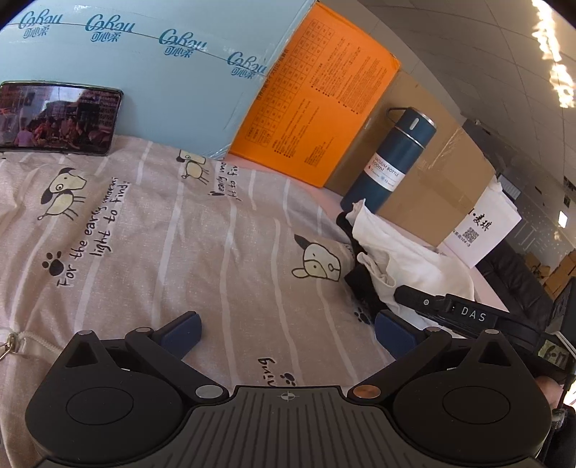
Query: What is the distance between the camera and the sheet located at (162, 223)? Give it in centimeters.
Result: About 18.2 centimeters
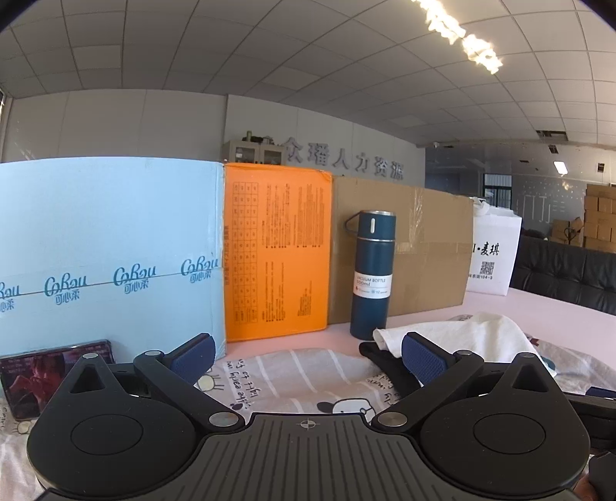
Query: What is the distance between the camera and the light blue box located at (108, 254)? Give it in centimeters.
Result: About 26.2 centimeters
